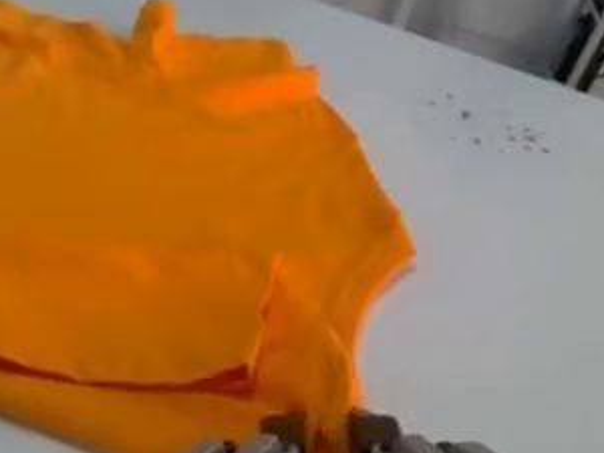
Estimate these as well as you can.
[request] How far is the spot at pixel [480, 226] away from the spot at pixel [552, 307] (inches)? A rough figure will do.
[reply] approx. 3 in
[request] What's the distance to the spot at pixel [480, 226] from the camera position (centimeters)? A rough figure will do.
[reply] approx. 41 cm
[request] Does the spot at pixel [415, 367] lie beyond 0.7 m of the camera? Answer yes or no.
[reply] no
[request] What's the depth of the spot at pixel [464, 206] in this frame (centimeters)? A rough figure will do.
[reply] approx. 43 cm
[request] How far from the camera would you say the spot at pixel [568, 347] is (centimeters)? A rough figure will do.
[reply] approx. 34 cm
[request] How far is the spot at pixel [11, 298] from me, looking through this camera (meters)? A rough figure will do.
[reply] approx. 0.27 m
